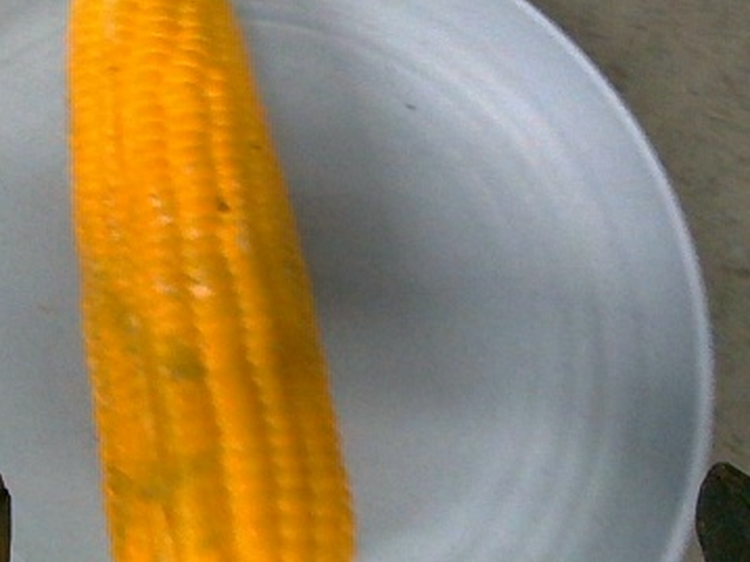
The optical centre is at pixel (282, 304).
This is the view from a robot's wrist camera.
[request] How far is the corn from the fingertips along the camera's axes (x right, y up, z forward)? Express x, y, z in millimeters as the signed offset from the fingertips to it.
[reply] (-24, 28, 62)
